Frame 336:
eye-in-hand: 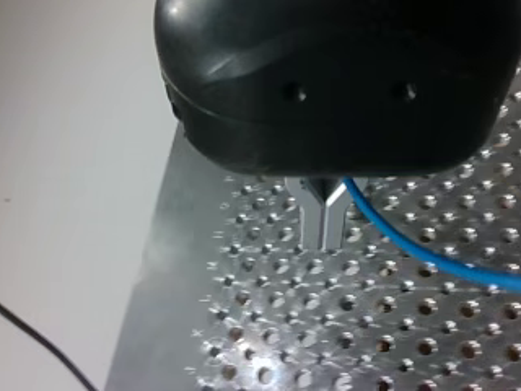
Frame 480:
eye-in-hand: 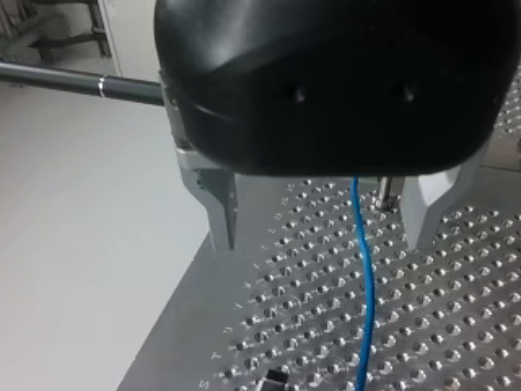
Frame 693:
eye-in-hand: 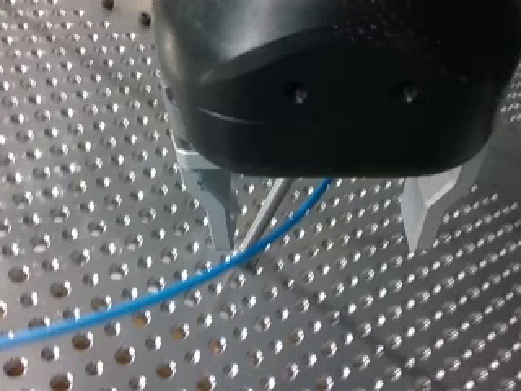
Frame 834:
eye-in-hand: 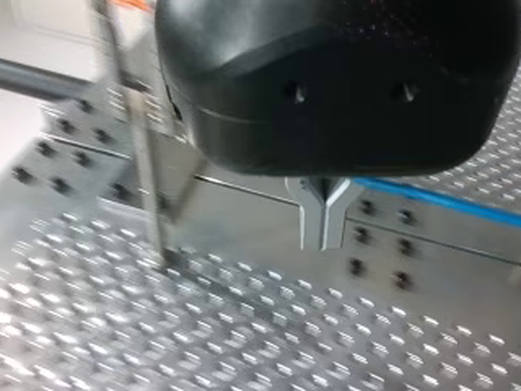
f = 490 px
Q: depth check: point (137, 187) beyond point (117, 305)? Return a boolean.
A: true
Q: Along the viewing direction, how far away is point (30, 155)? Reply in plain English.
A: It's roughly 37.7 cm from the lens.
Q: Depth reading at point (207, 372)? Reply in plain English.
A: 26.7 cm.
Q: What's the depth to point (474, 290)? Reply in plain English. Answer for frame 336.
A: Close to 24.7 cm.
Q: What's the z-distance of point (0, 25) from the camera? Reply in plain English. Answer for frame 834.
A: Its depth is about 183.8 cm.
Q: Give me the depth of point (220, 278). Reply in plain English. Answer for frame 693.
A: About 27.7 cm from the camera.
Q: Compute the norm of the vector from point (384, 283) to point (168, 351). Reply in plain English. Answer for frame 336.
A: Close to 12.7 cm.
